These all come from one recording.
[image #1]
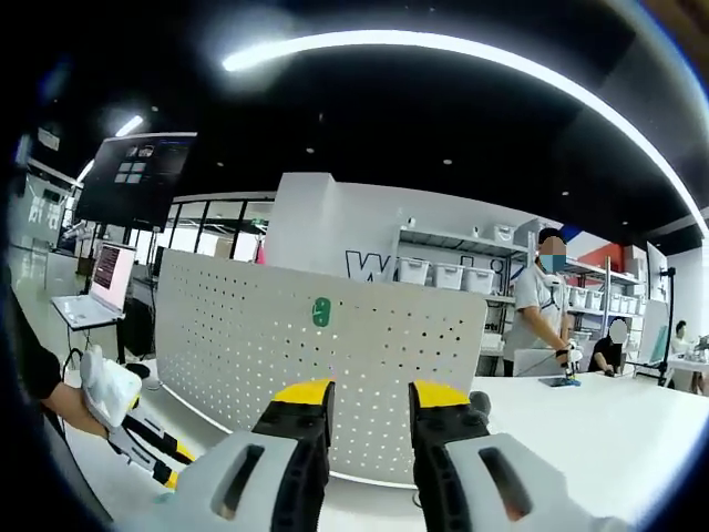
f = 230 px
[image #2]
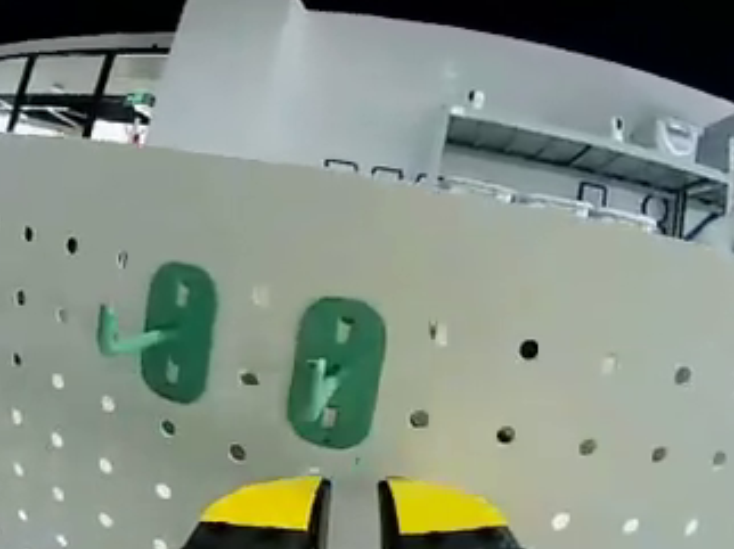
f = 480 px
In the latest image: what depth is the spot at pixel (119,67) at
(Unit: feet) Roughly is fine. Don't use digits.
Eleven feet

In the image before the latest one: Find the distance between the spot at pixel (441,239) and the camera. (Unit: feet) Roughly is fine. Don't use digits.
Eight feet

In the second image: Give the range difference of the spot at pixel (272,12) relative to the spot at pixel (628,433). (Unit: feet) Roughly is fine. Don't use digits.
Eight feet

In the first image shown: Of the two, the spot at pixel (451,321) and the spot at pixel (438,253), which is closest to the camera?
The spot at pixel (451,321)

